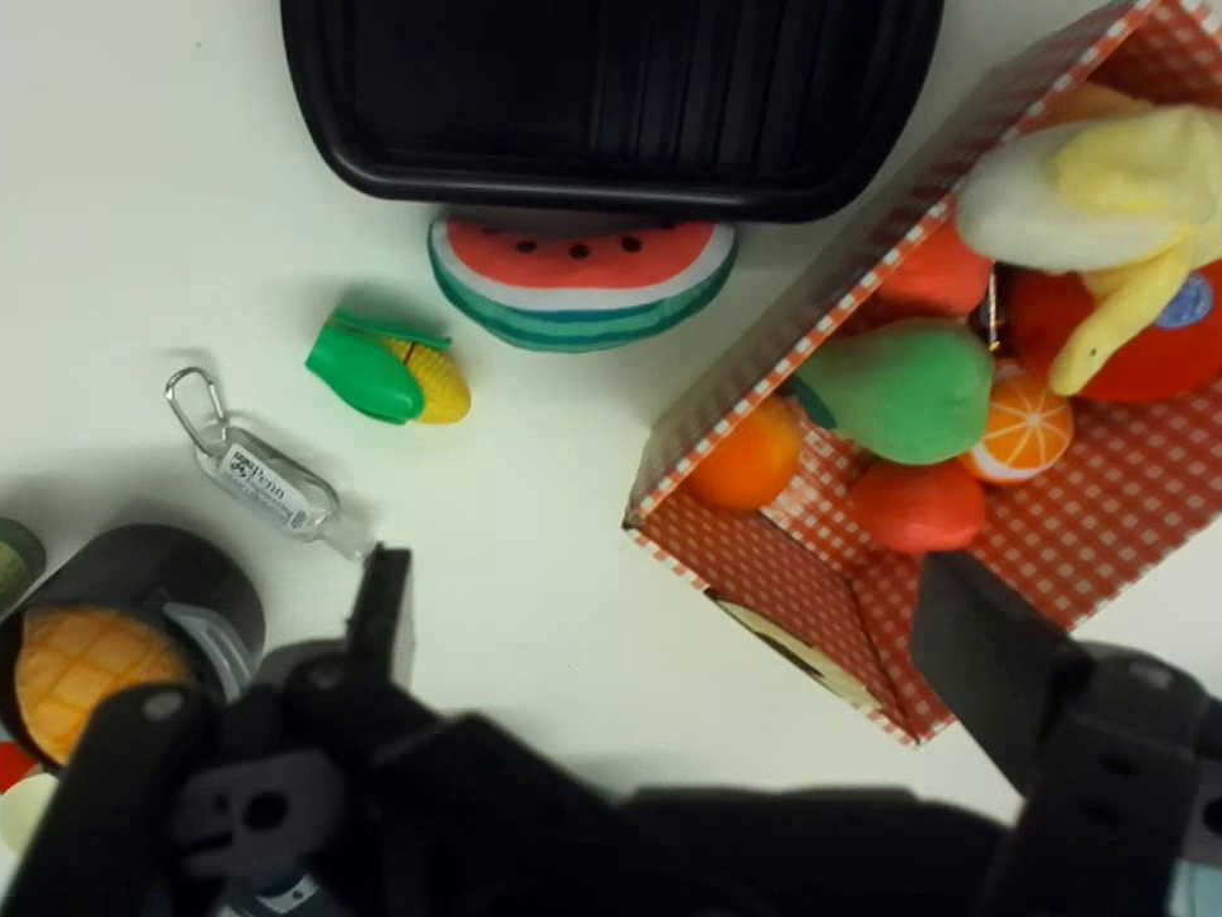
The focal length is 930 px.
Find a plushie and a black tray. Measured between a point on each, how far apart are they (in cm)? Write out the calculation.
Plushie: pixel (88, 668), depth: about 41.6 cm
Black tray: pixel (605, 102), depth: about 39.6 cm
Difference across the image: about 33.4 cm
Depth difference = 41.6 - 39.6 = 2.0 cm
Total distance = sqrt(difference across the image^2 + depth difference^2) = sqrt(33.4^2 + 2.0^2) = 33.5 cm
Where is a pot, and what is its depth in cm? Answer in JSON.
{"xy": [171, 562], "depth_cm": 45.1}
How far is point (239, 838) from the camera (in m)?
0.114
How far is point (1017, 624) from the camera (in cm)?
12.9
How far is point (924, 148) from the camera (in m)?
0.400
